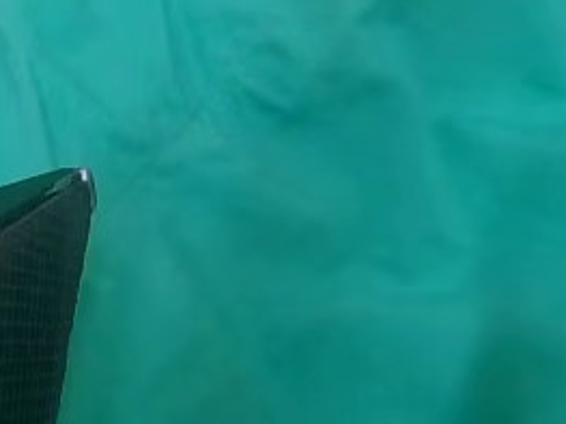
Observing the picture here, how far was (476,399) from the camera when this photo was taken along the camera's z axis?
14.3cm

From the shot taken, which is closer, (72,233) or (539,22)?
(72,233)

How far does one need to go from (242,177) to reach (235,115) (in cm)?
1.4

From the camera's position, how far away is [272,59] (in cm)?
17.5

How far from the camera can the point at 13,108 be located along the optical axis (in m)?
0.166

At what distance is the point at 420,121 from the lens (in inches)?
6.71

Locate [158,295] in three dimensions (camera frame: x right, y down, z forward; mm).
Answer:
(-21, 14, 150)

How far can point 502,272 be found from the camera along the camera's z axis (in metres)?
0.155

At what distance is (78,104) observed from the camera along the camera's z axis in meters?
0.167

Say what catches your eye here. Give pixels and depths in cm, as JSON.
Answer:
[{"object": "fabric", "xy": [358, 72], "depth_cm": 17.3}]

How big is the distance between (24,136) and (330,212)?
2.36 inches

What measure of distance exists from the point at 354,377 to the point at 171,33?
81mm

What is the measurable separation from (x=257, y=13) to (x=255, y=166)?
0.121 feet

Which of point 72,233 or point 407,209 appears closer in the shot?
point 72,233

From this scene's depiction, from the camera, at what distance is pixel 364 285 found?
0.154 metres

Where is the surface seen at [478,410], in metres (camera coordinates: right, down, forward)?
(0.032, 0.032, 0.142)

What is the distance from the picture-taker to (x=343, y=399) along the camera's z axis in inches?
5.66
